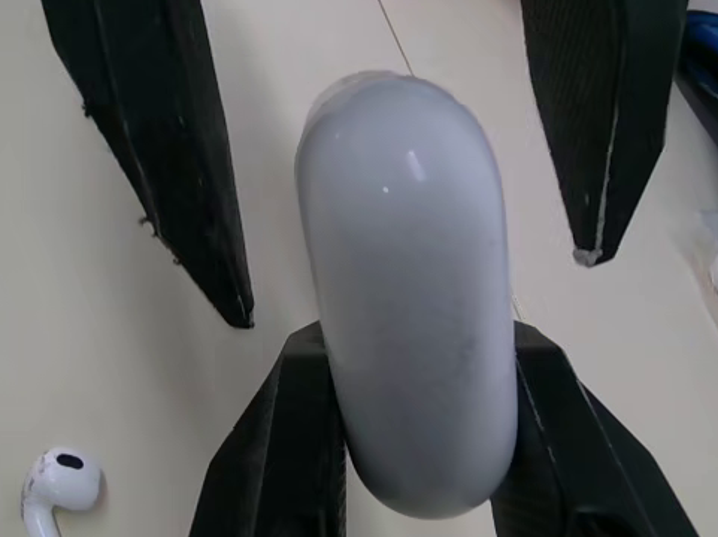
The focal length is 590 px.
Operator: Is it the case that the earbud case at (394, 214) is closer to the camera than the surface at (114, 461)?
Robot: Yes.
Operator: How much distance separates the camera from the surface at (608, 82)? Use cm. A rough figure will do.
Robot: 7 cm.
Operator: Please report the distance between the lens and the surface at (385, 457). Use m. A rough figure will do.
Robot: 0.07 m.
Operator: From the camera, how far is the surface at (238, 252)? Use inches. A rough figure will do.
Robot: 3 in.
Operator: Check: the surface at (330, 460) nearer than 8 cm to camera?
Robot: Yes.
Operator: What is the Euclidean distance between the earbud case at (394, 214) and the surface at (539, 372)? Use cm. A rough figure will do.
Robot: 3 cm.
